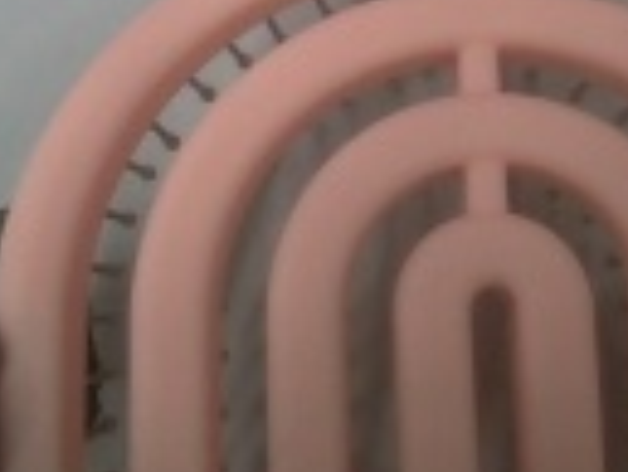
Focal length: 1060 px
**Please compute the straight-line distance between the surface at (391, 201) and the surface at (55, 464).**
My estimate is 3 cm.

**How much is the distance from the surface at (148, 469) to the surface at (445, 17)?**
They're about 4 cm apart.

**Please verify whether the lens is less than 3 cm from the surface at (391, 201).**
No

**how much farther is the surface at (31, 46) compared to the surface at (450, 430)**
by 5 cm

